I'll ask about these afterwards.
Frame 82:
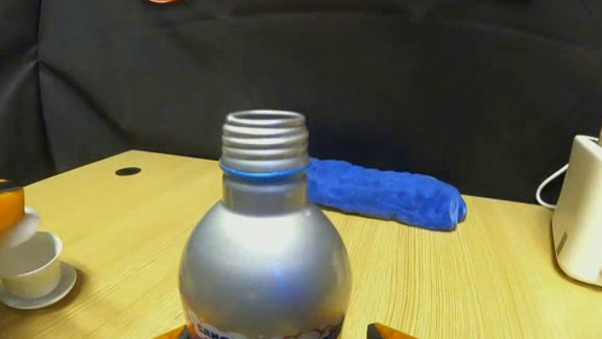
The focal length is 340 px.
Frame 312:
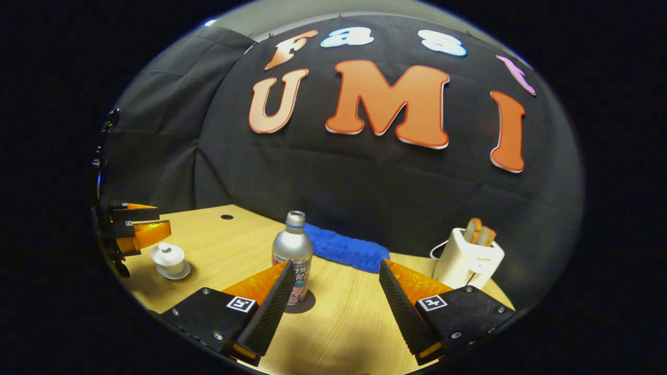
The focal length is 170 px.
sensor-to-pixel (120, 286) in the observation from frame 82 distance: 10.1 in
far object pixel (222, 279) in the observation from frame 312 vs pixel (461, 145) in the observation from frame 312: Pixel (461, 145) in the observation from frame 312
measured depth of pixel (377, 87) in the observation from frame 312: 14.1 in
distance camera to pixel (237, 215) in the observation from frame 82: 3.7 in
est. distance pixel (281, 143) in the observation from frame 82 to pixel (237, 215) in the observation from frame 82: 1.1 in
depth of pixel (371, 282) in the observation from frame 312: 12.3 in
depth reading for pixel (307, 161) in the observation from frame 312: 19.2 in
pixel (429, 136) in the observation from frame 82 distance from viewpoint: 17.5 in
